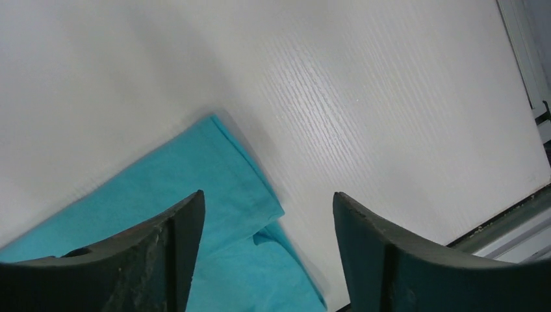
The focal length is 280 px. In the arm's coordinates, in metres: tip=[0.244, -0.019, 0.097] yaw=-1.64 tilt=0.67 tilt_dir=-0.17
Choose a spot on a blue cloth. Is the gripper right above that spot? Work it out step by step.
Blue cloth: at (249, 275)
Where the gripper would land: (261, 162)
Gap right in the image: about -0.012 m
Gap up in the image: about -0.106 m
Image right, in the arm's axes = (cos(yaw), sin(yaw)) = (cos(-1.64), sin(-1.64)) = (-0.069, -0.998)
Image up, in the arm's axes = (-sin(yaw), cos(yaw)) = (0.998, -0.069)
Move = gap right * image right + gap up * image up = -0.012 * (-0.069, -0.998) + (-0.106) * (0.998, -0.069) = (-0.105, 0.019) m
Goal = tip + move = (0.244, -0.019) + (-0.105, 0.019) = (0.139, 0.000) m
Length of the move = sqrt((-0.105)^2 + 0.019^2) = 0.107 m
Lined up (within 0.02 m)? 0.107 >= 0.02, so no
